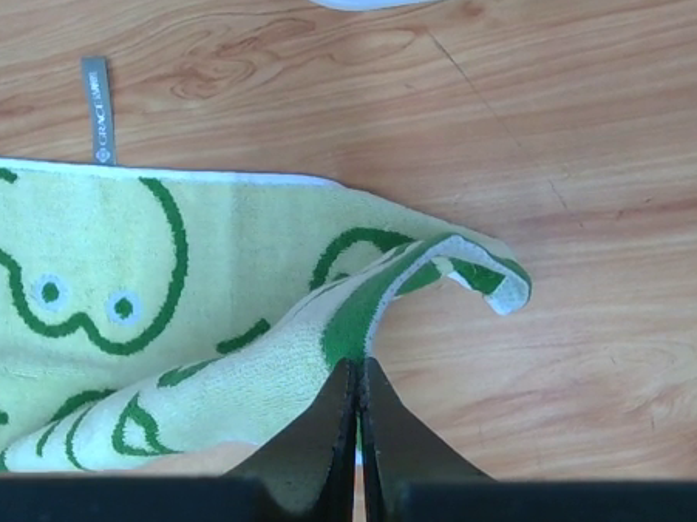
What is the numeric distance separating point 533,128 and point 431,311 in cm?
10.7

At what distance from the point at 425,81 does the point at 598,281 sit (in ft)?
0.450

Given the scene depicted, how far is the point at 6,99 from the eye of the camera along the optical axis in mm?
333

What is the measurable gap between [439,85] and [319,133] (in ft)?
0.218

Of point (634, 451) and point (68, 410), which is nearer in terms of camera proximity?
point (634, 451)

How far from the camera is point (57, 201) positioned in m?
0.335

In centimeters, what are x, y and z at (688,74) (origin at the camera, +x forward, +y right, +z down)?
(29.5, 16.9, -9.2)

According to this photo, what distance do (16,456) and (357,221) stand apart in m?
0.239

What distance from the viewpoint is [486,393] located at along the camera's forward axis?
12.63 inches

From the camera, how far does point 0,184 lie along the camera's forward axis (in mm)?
338

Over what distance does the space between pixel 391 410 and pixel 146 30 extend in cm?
28.4

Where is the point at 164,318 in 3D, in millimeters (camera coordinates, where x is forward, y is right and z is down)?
(336, -103, 33)

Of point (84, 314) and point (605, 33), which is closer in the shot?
point (605, 33)

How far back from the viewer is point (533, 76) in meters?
0.303

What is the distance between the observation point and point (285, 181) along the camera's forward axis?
321 mm

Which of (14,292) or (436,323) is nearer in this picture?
(436,323)

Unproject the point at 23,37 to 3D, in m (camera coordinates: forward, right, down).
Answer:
(0.329, -0.174, -0.119)

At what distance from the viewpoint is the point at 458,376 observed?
12.66 inches

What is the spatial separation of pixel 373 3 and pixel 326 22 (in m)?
0.109

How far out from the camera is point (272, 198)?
323 millimetres

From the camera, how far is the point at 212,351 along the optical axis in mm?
335
